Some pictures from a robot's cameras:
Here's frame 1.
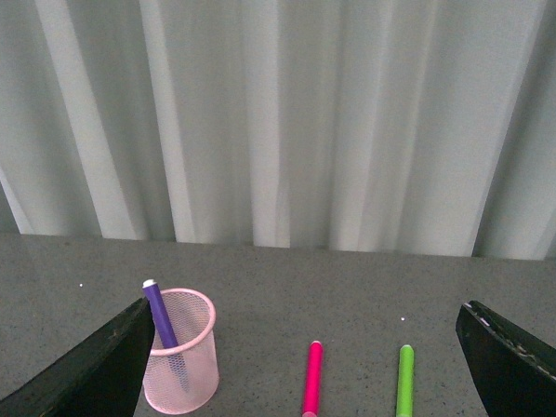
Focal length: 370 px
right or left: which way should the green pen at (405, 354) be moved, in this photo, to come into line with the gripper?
Left.
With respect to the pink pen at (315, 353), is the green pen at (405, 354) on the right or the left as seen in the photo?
Right.
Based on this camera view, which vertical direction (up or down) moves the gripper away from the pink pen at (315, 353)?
Up.
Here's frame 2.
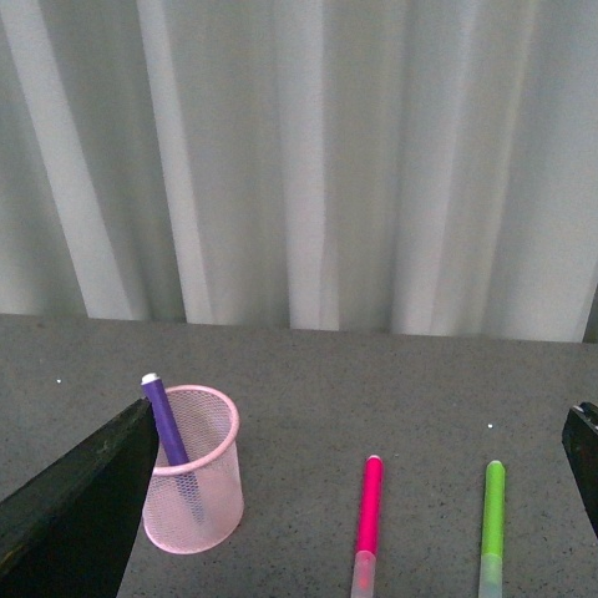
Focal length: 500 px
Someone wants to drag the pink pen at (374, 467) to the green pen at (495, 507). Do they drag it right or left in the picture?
Right.
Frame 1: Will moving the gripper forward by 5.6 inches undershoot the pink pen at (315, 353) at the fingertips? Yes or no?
Yes.
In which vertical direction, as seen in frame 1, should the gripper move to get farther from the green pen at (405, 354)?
Up.
